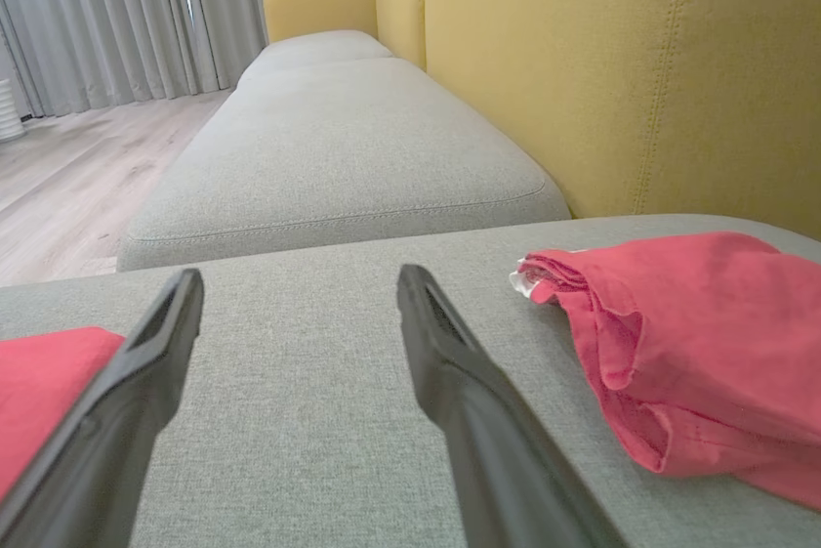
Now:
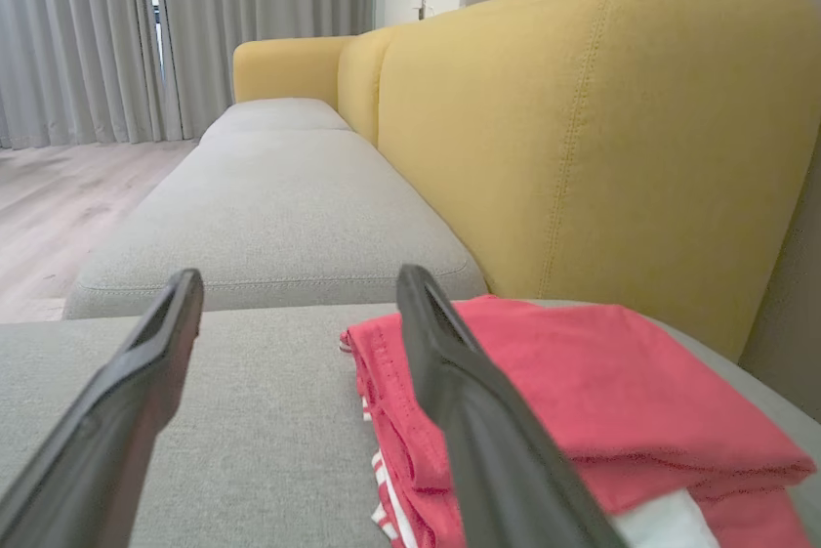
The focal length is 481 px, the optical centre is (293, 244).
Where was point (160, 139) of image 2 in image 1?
[197, 91]
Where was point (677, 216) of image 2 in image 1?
[804, 106]
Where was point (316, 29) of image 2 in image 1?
out of view
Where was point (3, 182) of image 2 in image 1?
[50, 149]
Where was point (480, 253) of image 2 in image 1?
[559, 172]
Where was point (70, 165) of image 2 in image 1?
[112, 126]
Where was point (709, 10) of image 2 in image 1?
out of view
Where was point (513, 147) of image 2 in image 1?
[597, 42]
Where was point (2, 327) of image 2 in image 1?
[54, 283]
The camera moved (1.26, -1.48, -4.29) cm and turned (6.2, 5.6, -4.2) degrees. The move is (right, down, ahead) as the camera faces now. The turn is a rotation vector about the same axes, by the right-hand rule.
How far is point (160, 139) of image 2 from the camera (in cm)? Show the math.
Match in image 1: (197, 91)
Lens distortion: small
With the camera's turn undone = (197, 91) rotated by (-6.2, -5.6, 4.2) degrees = (160, 136)
Parallax in y = 136 - 139 = -3 px, too small to triangulate
Depth by eye ≈ 365.9 cm
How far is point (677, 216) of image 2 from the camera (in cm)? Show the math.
Match in image 1: (804, 106)
Lens distortion: too large to triangulate
Depth by eye ≈ 51.3 cm
